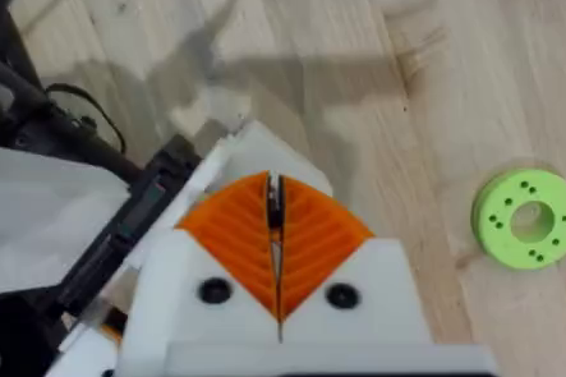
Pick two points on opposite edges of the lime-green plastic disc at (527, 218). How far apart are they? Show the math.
Real span ≈ 8.9 cm
Opposite edges: (527, 169), (527, 269)
Span in the image = 269 − 169 = 100 px
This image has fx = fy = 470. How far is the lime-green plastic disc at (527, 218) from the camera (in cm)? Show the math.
Distance = focal length × real span ÷ span in the image = 470 × 8.9 ÷ 100 = 41.8 cm
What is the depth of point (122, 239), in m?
0.214
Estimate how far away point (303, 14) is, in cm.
38.5
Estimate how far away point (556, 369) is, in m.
0.450
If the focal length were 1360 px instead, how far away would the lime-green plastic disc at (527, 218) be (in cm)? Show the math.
Distance = focal length × real span ÷ span in the image = 1360 × 8.9 ÷ 100 = 121.0 cm
